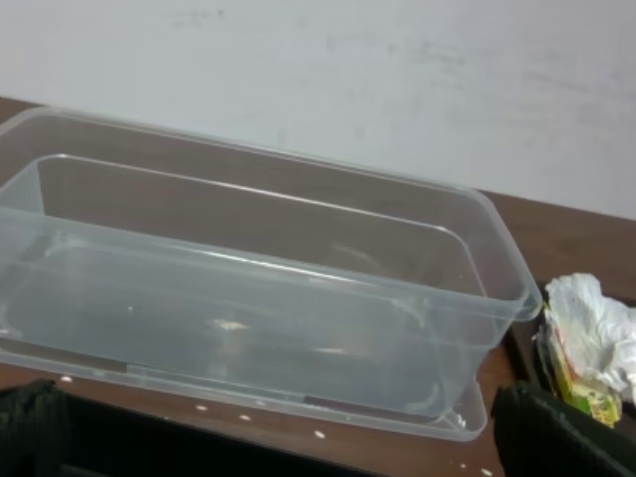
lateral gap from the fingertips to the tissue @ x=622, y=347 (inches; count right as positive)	+9.2
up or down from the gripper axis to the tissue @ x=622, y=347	down
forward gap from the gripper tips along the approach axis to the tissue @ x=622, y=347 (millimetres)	201
